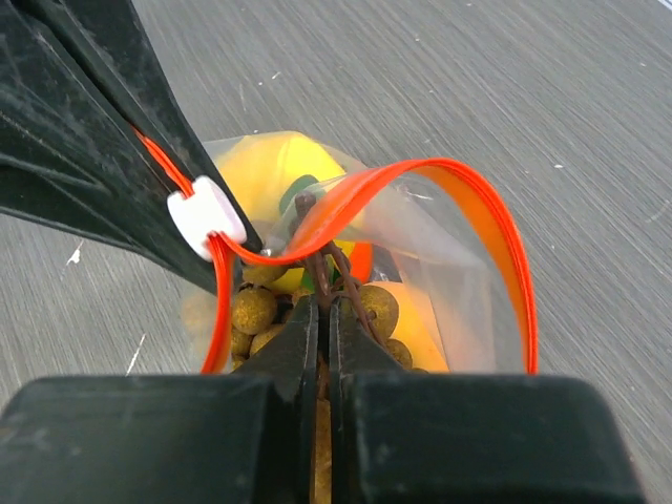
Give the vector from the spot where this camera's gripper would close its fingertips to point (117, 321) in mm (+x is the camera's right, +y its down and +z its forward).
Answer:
(-165, 33, 172)

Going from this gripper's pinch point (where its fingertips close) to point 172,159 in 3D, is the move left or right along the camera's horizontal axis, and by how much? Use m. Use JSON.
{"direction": "left", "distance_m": 0.032}

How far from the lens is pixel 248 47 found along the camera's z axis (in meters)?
0.416

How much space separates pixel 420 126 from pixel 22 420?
1.241ft

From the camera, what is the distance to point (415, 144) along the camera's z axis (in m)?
0.365

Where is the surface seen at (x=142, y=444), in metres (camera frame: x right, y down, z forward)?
(-0.014, 0.014, 0.031)

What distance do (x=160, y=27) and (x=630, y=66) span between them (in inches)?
18.48

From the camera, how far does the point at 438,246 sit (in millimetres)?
328

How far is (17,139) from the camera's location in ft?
0.302

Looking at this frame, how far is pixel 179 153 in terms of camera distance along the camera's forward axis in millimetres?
89

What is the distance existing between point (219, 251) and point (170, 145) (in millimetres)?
25

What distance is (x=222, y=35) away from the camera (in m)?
0.425

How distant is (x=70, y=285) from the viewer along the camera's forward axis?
0.335 meters

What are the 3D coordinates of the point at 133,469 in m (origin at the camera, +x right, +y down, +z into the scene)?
(-0.015, 0.016, 0.030)

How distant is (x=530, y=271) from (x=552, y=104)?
6.55 inches

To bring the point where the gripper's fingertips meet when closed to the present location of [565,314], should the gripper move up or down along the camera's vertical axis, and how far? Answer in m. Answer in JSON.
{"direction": "down", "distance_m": 0.025}

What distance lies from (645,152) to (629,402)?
0.212 metres

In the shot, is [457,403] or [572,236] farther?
[572,236]

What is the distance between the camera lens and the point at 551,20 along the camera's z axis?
16.07 inches

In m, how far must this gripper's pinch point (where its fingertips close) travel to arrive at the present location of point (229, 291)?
0.061

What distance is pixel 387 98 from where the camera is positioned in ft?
1.263

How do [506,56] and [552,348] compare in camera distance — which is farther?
[506,56]

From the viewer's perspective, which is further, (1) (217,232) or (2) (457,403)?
(1) (217,232)

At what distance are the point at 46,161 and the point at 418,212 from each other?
285mm

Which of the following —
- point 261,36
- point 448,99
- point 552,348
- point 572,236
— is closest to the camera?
point 552,348

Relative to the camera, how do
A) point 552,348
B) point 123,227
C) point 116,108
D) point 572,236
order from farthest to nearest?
point 572,236 > point 552,348 > point 123,227 > point 116,108

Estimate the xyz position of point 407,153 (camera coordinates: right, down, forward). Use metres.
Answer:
(0.068, -0.090, 0.362)
